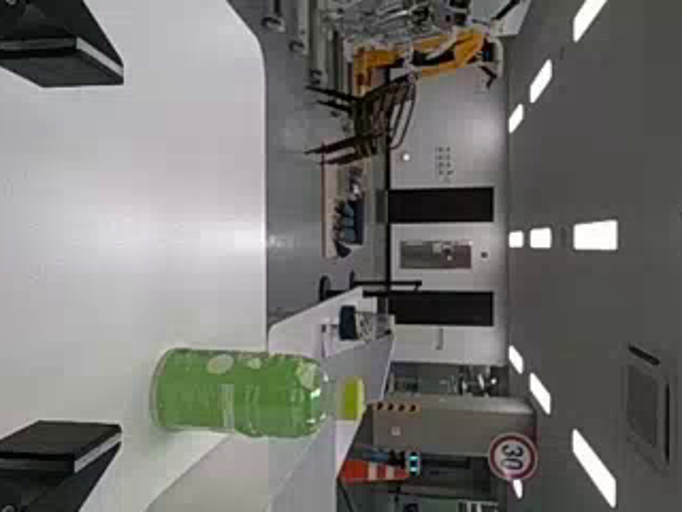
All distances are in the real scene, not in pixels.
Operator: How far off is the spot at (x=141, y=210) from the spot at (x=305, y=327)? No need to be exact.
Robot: 880 mm
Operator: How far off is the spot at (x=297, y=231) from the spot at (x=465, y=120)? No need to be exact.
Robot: 5288 mm
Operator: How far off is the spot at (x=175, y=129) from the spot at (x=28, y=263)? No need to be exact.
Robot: 184 mm
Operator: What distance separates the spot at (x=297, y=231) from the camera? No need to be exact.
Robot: 3954 mm
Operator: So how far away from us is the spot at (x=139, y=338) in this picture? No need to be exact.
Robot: 332 mm
